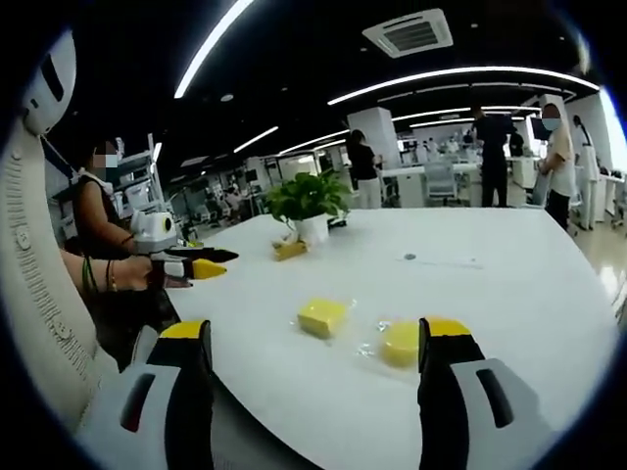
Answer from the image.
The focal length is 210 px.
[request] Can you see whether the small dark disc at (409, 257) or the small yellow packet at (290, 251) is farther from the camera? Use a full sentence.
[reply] Between the small dark disc at (409, 257) and the small yellow packet at (290, 251), the greater distance from the camera belongs to the small yellow packet.
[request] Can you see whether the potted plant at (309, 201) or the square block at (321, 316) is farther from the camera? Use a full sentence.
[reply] Between the potted plant at (309, 201) and the square block at (321, 316), the greater distance from the camera belongs to the potted plant.
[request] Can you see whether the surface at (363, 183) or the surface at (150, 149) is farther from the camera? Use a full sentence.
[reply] Between the surface at (363, 183) and the surface at (150, 149), the greater distance from the camera belongs to the surface at (363, 183).
